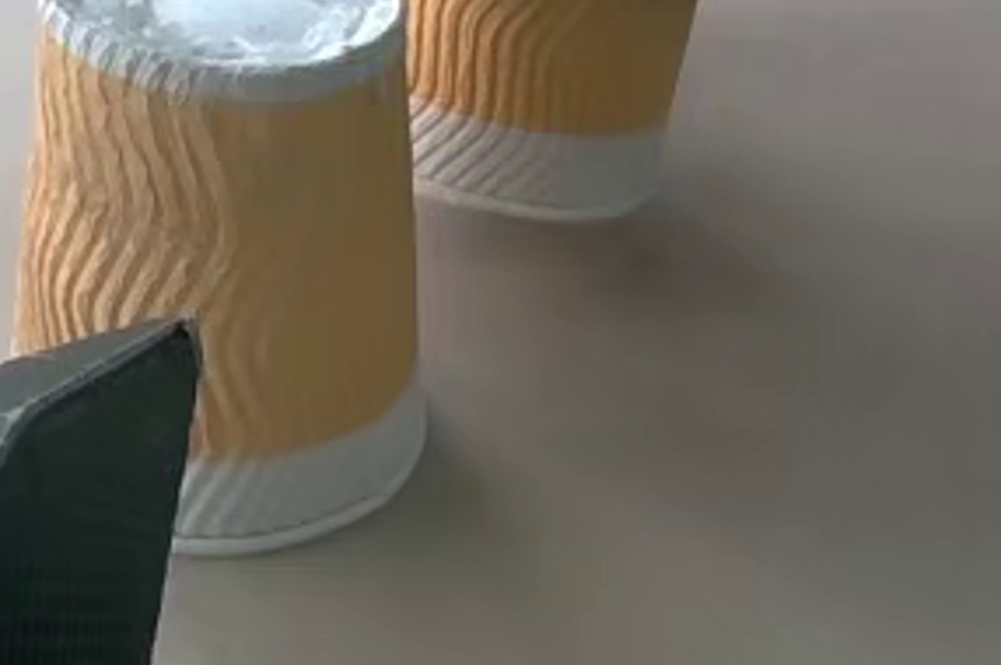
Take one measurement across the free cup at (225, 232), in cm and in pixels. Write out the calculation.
Actual span ~ 6.0 cm
Opposite edges: (24, 243), (415, 223)
Apparent span = sqrt((415 - 24)**2 + (243 - 223)**2) = 392 px
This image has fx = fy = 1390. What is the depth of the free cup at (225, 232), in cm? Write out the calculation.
Depth = focal length * actual span / apparent span = 1390 * 6.0 / 392 = 21.3 cm
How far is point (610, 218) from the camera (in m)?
0.32
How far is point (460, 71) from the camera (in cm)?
28.6
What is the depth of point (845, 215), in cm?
33.4
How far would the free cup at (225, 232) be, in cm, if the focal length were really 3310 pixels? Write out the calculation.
Depth = focal length * actual span / apparent span = 3310 * 6.0 / 392 = 50.7 cm
